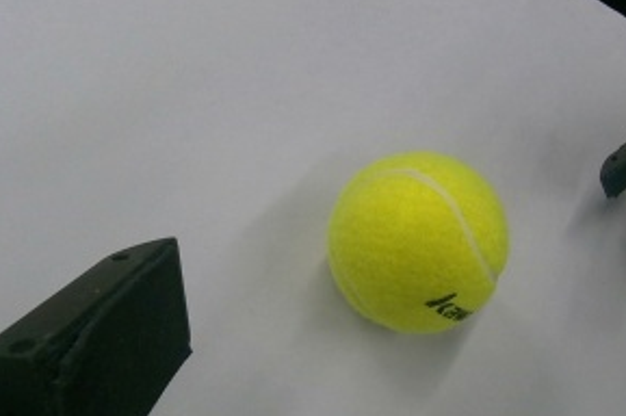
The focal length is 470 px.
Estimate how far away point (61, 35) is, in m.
0.217
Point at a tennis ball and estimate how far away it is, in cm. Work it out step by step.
Position in the image: (416, 230)
Opposite edges: (377, 322), (457, 161)
Span in the image = sqrt((457 - 377)**2 + (322 - 161)**2) = 180 px
Actual span ~ 6.1 cm
Depth = focal length * actual span / span in the image = 470 * 6.1 / 180 = 15.9 cm
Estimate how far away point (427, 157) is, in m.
0.163
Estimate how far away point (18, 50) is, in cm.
20.7
